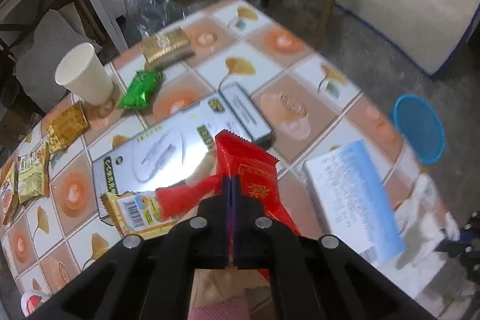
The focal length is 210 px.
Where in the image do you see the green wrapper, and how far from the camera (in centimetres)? (141, 89), 26cm
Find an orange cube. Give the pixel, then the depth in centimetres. No orange cube in view
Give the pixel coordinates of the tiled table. (299, 72)
